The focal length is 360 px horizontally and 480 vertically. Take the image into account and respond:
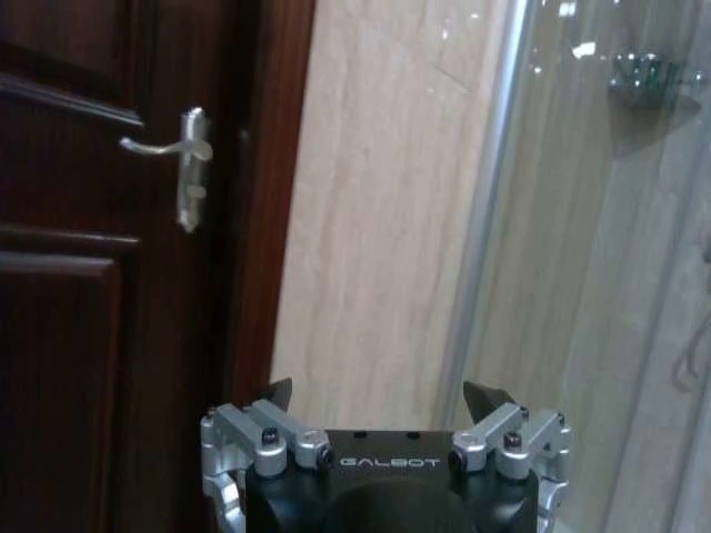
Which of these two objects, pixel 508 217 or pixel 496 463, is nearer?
pixel 496 463

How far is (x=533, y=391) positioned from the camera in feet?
2.609

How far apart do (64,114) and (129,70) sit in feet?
0.318

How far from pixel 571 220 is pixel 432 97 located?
1.146ft

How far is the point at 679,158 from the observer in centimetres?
63.0

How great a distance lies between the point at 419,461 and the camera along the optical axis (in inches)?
5.57

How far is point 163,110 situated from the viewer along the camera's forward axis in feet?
1.876

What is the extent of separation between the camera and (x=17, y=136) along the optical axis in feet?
1.581

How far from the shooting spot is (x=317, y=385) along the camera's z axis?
73.1 cm

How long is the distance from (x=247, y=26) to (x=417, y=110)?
1.137 ft

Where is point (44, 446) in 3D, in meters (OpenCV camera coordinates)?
(-0.491, 0.206, 0.567)

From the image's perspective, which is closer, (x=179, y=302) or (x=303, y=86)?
(x=303, y=86)

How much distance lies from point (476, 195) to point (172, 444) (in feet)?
2.541

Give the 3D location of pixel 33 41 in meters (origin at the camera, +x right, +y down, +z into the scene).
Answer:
(-0.424, -0.224, 0.474)

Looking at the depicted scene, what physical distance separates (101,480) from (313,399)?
376mm

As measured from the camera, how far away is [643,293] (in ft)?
2.168

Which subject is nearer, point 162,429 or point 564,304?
point 162,429

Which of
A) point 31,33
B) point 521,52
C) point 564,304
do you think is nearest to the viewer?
point 31,33

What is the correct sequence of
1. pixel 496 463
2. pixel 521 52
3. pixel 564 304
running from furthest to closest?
1. pixel 521 52
2. pixel 564 304
3. pixel 496 463

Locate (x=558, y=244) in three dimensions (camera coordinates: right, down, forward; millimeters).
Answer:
(424, -42, 774)

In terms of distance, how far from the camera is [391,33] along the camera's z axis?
68.0cm

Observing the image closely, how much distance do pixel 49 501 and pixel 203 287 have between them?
345 millimetres

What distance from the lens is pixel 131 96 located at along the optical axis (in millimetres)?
544
